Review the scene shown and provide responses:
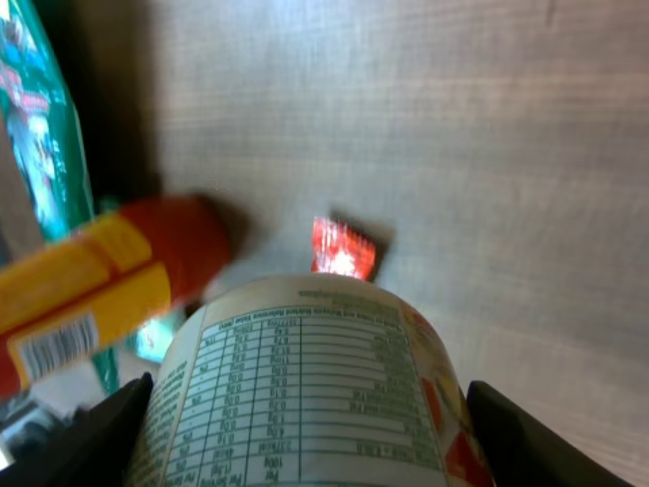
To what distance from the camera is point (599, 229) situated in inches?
5.90

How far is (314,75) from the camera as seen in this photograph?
18.4 cm

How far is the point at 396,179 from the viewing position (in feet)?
0.600

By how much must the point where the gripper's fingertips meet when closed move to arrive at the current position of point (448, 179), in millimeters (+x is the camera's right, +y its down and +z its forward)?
(51, -59, 76)

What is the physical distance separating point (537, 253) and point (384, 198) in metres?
0.063

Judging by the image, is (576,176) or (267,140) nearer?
(576,176)

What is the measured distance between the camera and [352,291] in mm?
90

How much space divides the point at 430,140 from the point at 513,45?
4.1 centimetres

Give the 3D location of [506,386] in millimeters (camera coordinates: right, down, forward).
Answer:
(79, 62, 192)

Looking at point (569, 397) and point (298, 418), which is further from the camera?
point (569, 397)

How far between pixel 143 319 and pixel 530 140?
18.6 cm

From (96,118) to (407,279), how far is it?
8.77 inches

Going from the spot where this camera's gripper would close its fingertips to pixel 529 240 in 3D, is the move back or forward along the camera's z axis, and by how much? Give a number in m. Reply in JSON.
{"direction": "forward", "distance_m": 0.069}

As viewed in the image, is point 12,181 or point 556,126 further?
point 12,181

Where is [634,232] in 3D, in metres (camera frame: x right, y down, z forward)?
(0.101, -0.004, 0.145)

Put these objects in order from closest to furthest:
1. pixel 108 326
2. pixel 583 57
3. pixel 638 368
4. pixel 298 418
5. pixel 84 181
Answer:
pixel 298 418 → pixel 583 57 → pixel 638 368 → pixel 108 326 → pixel 84 181

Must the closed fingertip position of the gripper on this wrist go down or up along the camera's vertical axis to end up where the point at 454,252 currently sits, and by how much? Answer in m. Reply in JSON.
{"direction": "up", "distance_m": 0.031}

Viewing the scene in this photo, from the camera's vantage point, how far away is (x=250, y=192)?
9.04 inches

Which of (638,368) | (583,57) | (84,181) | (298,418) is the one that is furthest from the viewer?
(84,181)

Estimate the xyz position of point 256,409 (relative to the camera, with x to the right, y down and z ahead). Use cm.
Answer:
(-1.0, 2.5, 6.6)

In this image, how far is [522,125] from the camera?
0.150 m

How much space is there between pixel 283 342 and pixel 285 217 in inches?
5.92

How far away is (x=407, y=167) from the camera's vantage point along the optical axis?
0.178 metres

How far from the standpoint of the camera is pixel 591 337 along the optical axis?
0.540ft

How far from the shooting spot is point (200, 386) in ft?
0.239

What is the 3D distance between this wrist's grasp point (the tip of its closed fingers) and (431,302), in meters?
0.113

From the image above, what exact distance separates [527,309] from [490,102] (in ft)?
0.264
